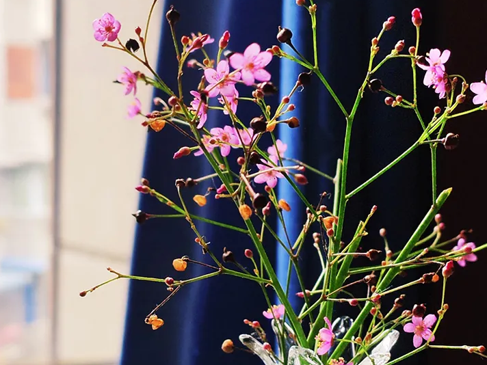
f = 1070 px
Guess how far the pink flower at [252, 64] is from the lens. Around 30.6 centimeters
Determine the physical width of the pink flower at [252, 64]. Around 1.3 centimeters
